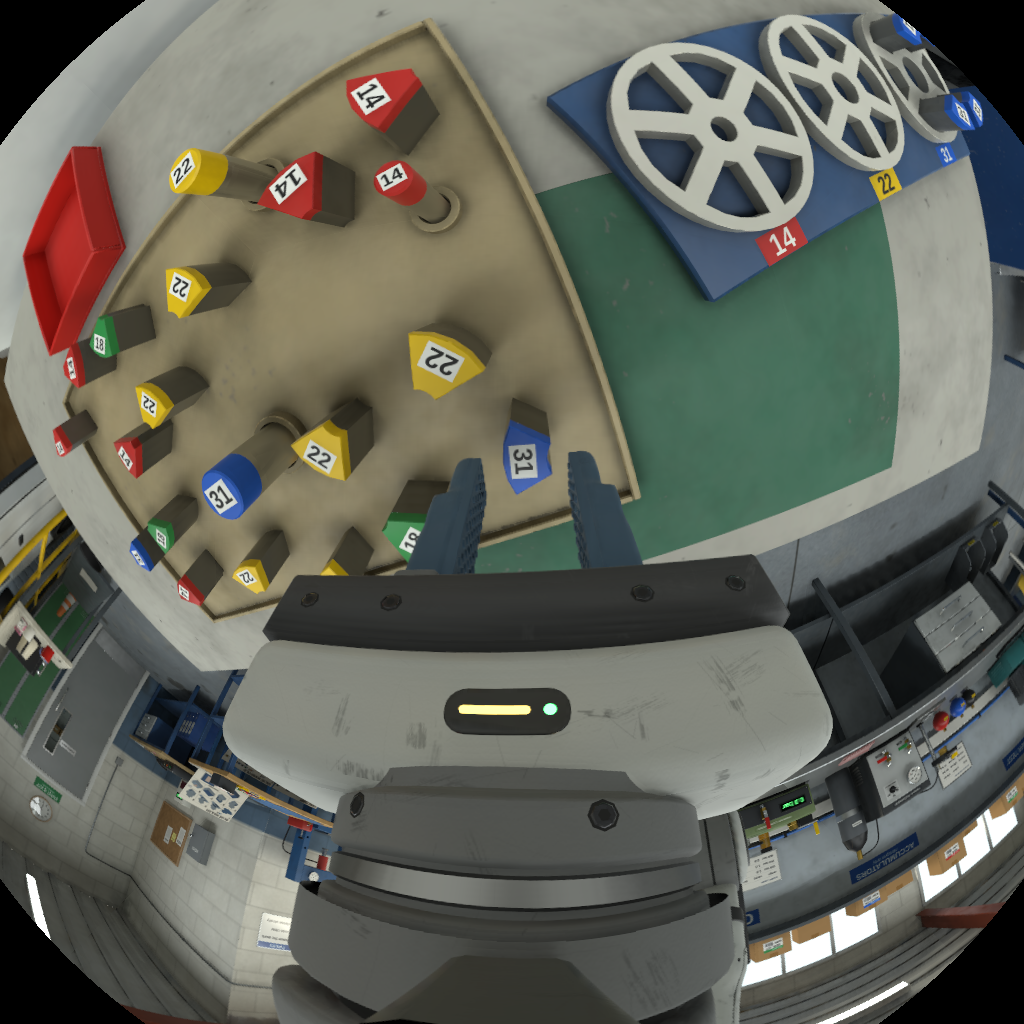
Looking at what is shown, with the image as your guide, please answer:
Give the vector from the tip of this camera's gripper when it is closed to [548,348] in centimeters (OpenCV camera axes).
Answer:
(1.3, -7.0, 2.3)

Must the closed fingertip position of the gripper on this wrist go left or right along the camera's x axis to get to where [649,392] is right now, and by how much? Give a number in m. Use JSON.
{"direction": "right", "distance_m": 0.073}

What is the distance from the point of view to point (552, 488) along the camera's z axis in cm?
23.4

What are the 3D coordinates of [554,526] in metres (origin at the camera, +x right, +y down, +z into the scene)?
(0.029, 0.010, 0.257)

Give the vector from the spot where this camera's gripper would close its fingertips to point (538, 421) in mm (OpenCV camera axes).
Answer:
(7, -29, 23)

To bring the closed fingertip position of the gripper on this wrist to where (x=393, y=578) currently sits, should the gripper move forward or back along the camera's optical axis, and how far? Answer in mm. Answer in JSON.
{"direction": "back", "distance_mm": 83}

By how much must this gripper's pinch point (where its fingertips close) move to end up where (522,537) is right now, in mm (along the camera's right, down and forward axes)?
(1, 34, 100)

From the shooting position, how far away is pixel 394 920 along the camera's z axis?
0.86 inches

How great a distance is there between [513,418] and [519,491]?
0.035 metres

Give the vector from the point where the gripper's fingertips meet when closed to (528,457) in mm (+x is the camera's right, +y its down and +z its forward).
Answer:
(1, -9, 9)

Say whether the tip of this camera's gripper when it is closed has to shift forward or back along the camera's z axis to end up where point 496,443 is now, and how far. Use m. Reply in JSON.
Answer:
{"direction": "forward", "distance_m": 0.055}

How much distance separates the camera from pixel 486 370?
7.65 inches

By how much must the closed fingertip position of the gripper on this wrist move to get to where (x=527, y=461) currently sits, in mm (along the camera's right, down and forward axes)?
(1, -7, 10)

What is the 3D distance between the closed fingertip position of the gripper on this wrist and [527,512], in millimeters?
83

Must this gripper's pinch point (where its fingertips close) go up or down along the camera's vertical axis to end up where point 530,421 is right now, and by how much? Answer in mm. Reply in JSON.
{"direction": "up", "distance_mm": 28}

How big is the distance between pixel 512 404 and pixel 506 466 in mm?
38

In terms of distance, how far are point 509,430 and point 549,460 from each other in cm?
3.0

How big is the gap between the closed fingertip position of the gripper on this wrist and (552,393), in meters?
0.063

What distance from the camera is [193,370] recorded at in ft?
0.608

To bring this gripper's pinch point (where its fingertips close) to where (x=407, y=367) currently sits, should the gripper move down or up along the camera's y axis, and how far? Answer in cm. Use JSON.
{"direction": "up", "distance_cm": 6.4}
